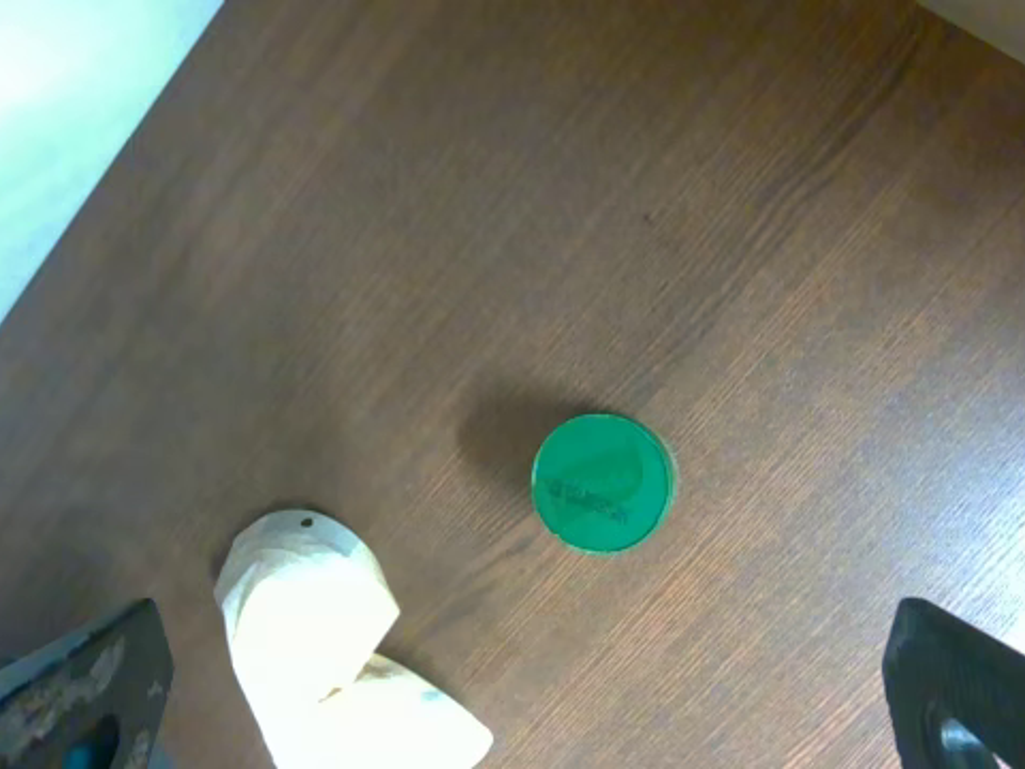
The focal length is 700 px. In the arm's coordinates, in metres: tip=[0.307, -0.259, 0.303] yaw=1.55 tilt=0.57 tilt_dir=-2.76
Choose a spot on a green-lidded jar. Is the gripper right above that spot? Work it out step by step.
Green-lidded jar: at (605, 471)
Where the gripper would land: (657, 504)
Error right in the picture: about -0.025 m
Error up in the picture: about 0.014 m
Picture right, in the arm's axes = (cos(yaw), sin(yaw)) = (cos(1.55), sin(1.55)) = (0.021, 1.000)
Picture up, in the arm's axes = (-sin(yaw), cos(yaw)) = (-1.000, 0.021)
Move = error right * picture right + error up * picture up = -0.025 * (0.021, 1.000) + 0.014 * (-1.000, 0.021) = (-0.015, -0.025) m
Target = tip + move = (0.307, -0.259) + (-0.015, -0.025) = (0.292, -0.284) m
Distance to move = sqrt((-0.015)^2 + (-0.025)^2) = 0.029 m
Lined up (within 0.02 m)? 0.029 >= 0.02, so no
